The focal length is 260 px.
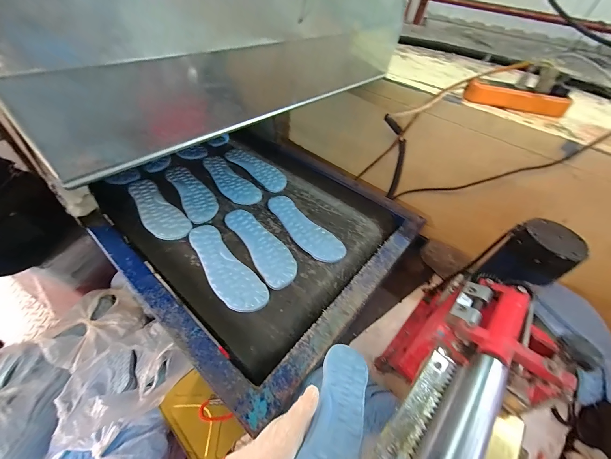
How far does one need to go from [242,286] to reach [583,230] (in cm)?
72.5

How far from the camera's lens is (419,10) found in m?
1.478

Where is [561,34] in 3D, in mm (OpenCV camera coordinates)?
(1196, -910, 1211)

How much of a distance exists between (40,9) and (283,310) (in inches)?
17.70

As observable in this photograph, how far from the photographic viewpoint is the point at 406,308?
24.07 inches

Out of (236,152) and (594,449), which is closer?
(594,449)

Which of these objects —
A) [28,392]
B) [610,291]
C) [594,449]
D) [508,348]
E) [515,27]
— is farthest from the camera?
[515,27]

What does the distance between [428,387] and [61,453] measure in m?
0.962

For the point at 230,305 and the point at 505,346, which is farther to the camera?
the point at 230,305

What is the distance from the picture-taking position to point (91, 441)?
0.679 metres

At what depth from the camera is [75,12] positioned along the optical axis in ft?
0.603

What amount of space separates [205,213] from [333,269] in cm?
33.2

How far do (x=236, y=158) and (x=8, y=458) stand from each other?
1.005 meters

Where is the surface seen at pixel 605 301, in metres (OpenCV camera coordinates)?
(0.653, 0.156, 0.564)

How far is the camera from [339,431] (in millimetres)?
306

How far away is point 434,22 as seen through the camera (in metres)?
1.464

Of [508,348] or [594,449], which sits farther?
[594,449]

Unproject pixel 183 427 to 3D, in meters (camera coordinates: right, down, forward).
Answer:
(-0.323, 0.524, 0.683)

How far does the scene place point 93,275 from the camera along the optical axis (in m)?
1.027

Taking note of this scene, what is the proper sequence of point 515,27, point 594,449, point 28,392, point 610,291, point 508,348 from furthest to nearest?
point 515,27 → point 28,392 → point 610,291 → point 594,449 → point 508,348

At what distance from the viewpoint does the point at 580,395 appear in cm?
48.1

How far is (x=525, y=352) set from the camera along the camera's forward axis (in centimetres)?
31.5

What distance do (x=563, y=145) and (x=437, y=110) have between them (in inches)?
8.65
